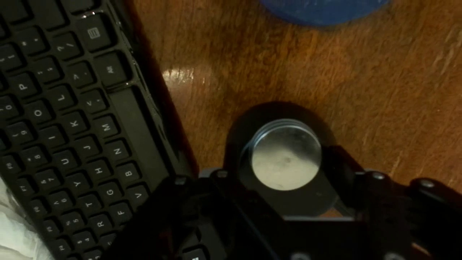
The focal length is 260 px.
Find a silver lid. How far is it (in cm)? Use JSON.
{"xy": [284, 143], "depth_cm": 15.5}
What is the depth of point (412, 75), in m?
0.189
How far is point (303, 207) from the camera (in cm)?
18.0
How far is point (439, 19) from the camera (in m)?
0.177
